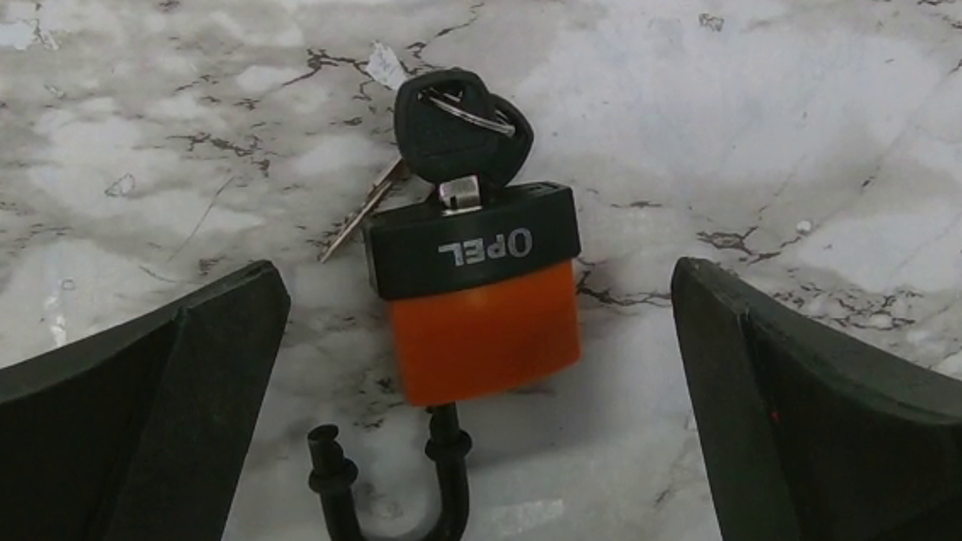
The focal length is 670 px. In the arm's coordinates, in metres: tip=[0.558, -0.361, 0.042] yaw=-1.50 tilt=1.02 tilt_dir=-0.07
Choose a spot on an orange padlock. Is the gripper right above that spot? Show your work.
Orange padlock: pixel (478, 325)
Spot straight below the gripper: (477, 273)
Error right in the image ≈ -0.001 m
Error up in the image ≈ -0.011 m
Image right, in the arm's axes = (cos(yaw), sin(yaw)) = (cos(-1.50), sin(-1.50)) = (0.071, -0.997)
Image up, in the arm's axes = (-sin(yaw), cos(yaw)) = (0.997, 0.071)
Move = error right × image right + error up × image up = -0.001 × (0.071, -0.997) + (-0.011) × (0.997, 0.071) = (-0.011, 0.000) m
Target = tip + move = (0.558, -0.361) + (-0.011, 0.000) = (0.547, -0.361) m
Length of the move = √((-0.011)² + 0.000²) = 0.011 m
Lined up (within 0.02 m)? 0.011 < 0.02, so yes
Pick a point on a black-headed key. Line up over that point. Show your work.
Black-headed key: pixel (461, 130)
Spot straight below the gripper: (477, 273)
Error right in the image ≈ -0.005 m
Error up in the image ≈ 0.030 m
Image right, in the arm's axes = (cos(yaw), sin(yaw)) = (cos(-1.50), sin(-1.50)) = (0.071, -0.997)
Image up, in the arm's axes = (-sin(yaw), cos(yaw)) = (0.997, 0.071)
Move = error right × image right + error up × image up = -0.005 × (0.071, -0.997) + 0.030 × (0.997, 0.071) = (0.030, 0.007) m
Target = tip + move = (0.558, -0.361) + (0.030, 0.007) = (0.588, -0.354) m
Length of the move = √(0.030² + 0.007²) = 0.031 m
Lined up before the move (within 0.02 m)? 0.031 ≥ 0.02, so no
